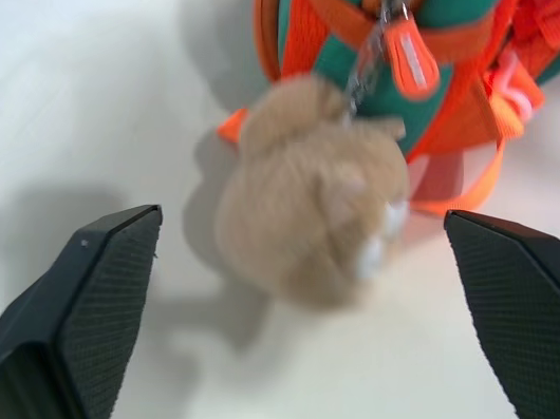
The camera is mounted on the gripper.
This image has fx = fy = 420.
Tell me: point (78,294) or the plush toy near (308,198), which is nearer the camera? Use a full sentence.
From the camera's viewpoint, the closer of point (78,294) and the plush toy near (308,198) is point (78,294).
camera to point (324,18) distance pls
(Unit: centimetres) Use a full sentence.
The estimated depth of point (324,18) from the camera is 11.9 centimetres.
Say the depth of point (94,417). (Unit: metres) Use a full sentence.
Looking through the camera, point (94,417) is about 0.068 metres away.
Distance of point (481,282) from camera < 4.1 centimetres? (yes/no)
no
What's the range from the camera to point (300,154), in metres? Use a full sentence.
The z-distance from the camera to point (300,154) is 0.112 metres.
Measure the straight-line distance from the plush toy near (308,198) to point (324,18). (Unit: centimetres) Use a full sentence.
The real-world distance between the plush toy near (308,198) and point (324,18) is approximately 5.4 centimetres.
